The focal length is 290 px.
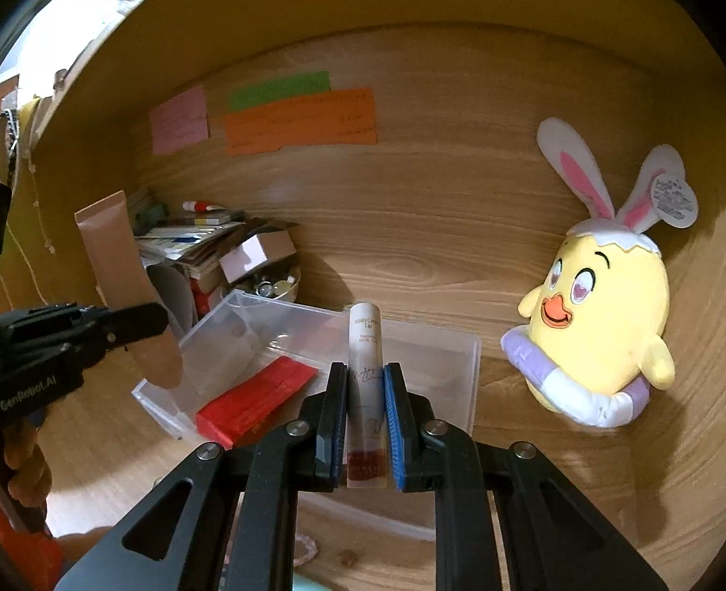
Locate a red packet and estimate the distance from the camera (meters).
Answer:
(255, 403), 0.242 meters

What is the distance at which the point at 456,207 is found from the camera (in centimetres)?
29.3

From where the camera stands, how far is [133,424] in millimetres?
231

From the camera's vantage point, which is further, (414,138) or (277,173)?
(277,173)

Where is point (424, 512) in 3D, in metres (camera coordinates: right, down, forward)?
(0.048, 0.166, 0.172)

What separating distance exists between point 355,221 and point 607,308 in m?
0.280

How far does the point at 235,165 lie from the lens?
341 mm

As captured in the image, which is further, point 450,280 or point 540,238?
point 450,280

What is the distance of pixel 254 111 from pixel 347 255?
22.7 cm

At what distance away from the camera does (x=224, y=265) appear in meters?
0.336

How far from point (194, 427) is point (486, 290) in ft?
1.200

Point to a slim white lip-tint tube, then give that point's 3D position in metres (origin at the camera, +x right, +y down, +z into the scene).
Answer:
(365, 347), at (0.001, 0.022, 0.124)

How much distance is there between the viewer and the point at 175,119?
0.316 meters

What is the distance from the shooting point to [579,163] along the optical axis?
0.190 m

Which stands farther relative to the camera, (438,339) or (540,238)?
(540,238)

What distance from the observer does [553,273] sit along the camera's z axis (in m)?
0.227

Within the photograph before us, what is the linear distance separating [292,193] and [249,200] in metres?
0.072

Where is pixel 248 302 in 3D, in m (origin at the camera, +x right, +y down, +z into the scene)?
(-0.126, 0.008, 0.300)

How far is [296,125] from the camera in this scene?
11.41 inches
